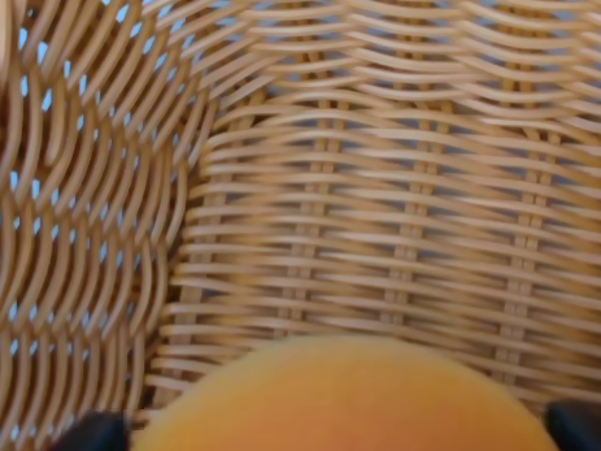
- What distance is pixel (448,177) from the camera at?
- ~199 mm
- Would you say pixel (579,364) lies more than 500 mm from where the camera is? Return a boolean.
- False
- Estimate the true distance between pixel (294,134) and pixel (523,182).
- ~60 mm
- Is pixel (432,160) more than 300 mm from where the picture was taken? Return a boolean.
- False
